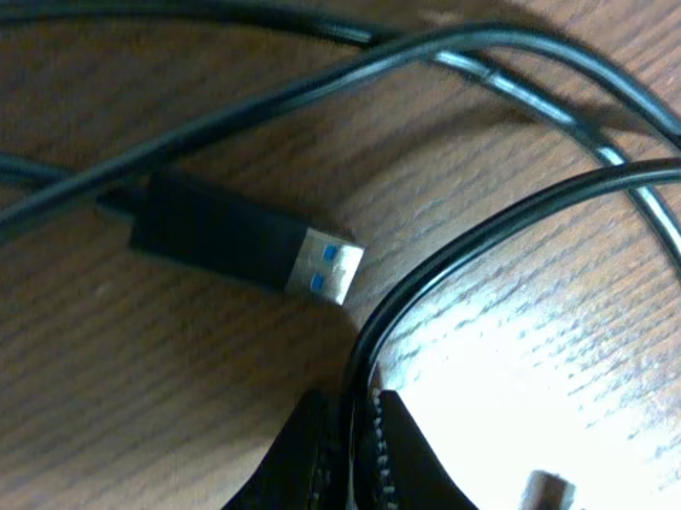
distance camera the spot at pixel (288,218)
Use cm. Return JSON. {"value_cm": 8.4}
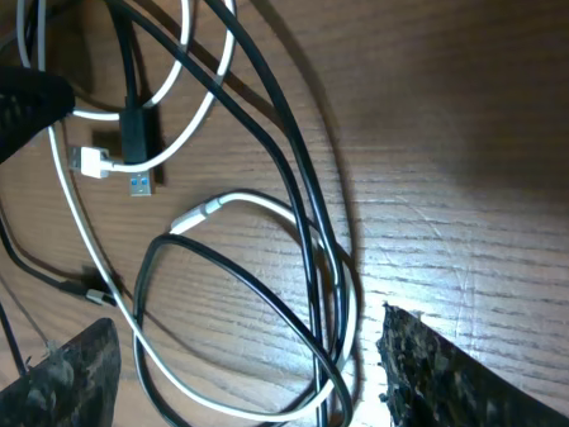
distance camera the spot at pixel (161,212)
Use cm. Return JSON. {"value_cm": 19.2}
